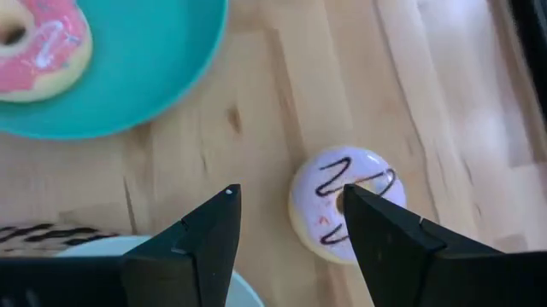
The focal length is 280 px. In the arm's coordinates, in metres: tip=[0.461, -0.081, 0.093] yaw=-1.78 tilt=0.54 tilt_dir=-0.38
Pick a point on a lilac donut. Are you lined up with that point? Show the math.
Lilac donut: pixel (316, 200)
Going straight down, the gripper lands at: (272, 198)
Offset right in the image ≈ 0.027 m
Offset up in the image ≈ -0.001 m
Image right, in the arm's axes = (cos(yaw), sin(yaw)) = (cos(-1.78), sin(-1.78)) = (-0.208, -0.978)
Image up, in the arm's axes = (-sin(yaw), cos(yaw)) = (0.978, -0.208)
Move = offset right × image right + offset up × image up = 0.027 × (-0.208, -0.978) + (-0.001) × (0.978, -0.208) = (-0.007, -0.026) m
Goal = tip + move = (0.461, -0.081) + (-0.007, -0.026) = (0.454, -0.107) m
Length of the move = √((-0.007)² + (-0.026)²) = 0.027 m
Lined up (within 0.02 m)? 0.027 ≥ 0.02, so no
